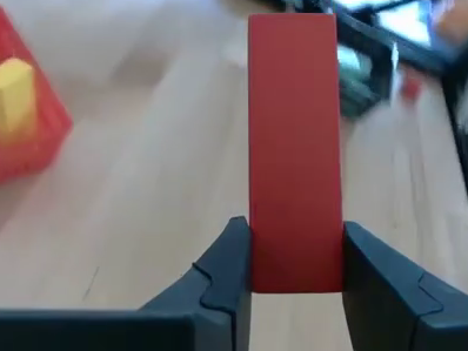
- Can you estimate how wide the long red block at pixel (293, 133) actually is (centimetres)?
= 2
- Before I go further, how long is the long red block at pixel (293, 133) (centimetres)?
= 7
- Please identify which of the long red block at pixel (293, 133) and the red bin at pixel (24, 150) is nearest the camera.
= long red block
